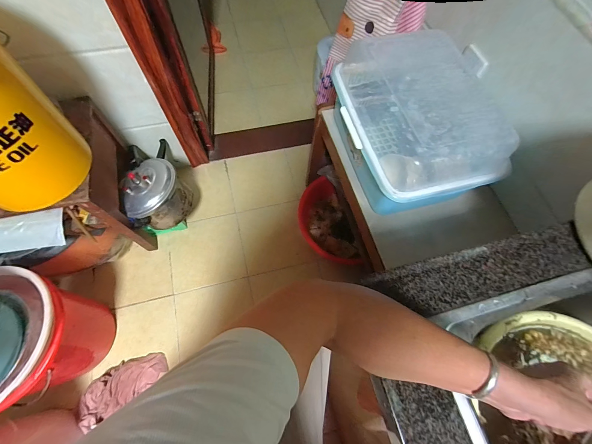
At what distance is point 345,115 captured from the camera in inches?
25.84

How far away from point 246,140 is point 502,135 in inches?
44.32

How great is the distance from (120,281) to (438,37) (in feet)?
4.336

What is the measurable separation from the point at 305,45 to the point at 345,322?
1777 millimetres

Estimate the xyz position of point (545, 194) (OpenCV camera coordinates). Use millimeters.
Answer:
(570, -62, 620)

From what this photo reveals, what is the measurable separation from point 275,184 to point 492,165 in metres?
0.898

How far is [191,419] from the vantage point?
0.146 m

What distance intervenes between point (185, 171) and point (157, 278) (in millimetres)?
509

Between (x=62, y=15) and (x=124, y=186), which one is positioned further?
(x=124, y=186)

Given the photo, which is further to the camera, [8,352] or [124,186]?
[124,186]

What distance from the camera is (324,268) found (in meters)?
1.166

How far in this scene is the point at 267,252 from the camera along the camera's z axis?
1191mm

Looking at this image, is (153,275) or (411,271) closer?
(411,271)

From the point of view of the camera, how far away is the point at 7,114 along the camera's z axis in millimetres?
512

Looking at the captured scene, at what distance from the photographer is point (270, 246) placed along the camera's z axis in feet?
3.938

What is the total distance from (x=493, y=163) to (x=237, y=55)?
5.210 feet

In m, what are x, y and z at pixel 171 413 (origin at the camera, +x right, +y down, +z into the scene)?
(-0.067, 0.103, 0.147)

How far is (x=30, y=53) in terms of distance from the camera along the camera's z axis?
2.410 feet

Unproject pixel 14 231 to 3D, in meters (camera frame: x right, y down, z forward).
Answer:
(-0.811, 0.026, 0.781)

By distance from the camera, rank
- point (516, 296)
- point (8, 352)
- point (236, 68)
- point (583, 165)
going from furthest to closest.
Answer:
point (236, 68) → point (8, 352) → point (583, 165) → point (516, 296)

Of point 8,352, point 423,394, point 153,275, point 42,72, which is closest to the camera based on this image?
point 423,394

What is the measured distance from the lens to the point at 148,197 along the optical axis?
0.936 metres

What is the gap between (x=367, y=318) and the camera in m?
0.282
